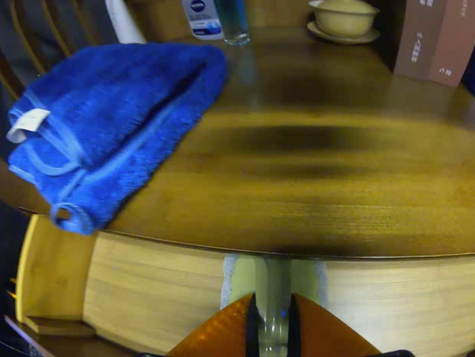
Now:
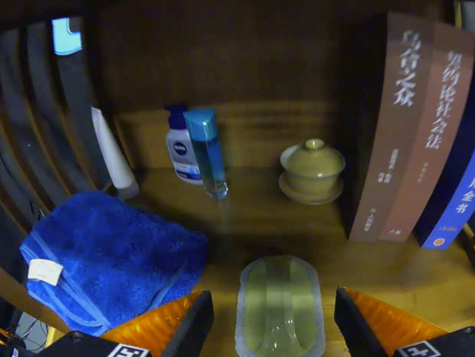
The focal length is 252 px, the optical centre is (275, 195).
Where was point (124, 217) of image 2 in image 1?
[131, 49]
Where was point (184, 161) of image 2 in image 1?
[201, 17]
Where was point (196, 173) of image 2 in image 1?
[215, 26]
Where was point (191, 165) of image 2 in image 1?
[210, 20]
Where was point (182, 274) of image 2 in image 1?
[192, 92]
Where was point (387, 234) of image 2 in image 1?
[437, 73]
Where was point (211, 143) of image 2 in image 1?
out of view
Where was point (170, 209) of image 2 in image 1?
hidden
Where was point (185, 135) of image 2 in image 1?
out of view
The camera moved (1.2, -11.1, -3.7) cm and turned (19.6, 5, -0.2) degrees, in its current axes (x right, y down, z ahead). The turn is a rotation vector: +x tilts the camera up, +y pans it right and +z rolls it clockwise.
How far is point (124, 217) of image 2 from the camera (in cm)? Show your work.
In image 1: (131, 49)
Lens distortion: too large to triangulate
Estimated depth ≈ 22.0 cm
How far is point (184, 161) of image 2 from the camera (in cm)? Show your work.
In image 1: (201, 17)
Lens distortion: too large to triangulate
Estimated depth ≈ 33.5 cm
